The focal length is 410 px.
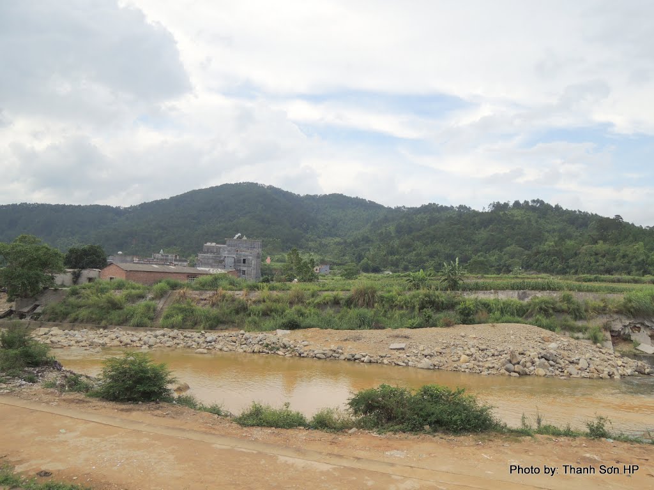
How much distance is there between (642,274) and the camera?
38000 millimetres

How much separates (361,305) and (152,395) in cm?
1702

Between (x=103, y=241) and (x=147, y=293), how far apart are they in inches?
2156

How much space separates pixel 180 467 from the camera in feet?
20.7

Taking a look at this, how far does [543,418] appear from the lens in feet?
36.5

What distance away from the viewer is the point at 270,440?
766 centimetres

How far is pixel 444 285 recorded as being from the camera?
28.2m

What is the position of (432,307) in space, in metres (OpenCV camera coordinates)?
(6.32, 3.74, 24.94)

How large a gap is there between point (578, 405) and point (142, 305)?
24814 millimetres

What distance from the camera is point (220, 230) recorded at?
79500 mm

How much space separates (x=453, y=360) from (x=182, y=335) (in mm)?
14961

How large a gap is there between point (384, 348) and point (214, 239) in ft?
199

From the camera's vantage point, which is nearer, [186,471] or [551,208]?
[186,471]

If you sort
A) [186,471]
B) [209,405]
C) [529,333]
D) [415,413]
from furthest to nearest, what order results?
1. [529,333]
2. [209,405]
3. [415,413]
4. [186,471]

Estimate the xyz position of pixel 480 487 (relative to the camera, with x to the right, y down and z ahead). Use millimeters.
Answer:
(2140, 3377, 5777)

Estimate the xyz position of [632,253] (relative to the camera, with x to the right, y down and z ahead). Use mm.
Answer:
(30471, 860, 41344)

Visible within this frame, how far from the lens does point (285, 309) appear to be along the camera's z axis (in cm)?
2636

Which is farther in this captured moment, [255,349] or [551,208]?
[551,208]

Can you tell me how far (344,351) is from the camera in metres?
20.3

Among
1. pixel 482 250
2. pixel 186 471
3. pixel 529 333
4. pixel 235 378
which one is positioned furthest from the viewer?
pixel 482 250

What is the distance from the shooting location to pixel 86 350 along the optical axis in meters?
21.0

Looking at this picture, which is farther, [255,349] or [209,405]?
[255,349]

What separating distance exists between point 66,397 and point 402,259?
5376 centimetres
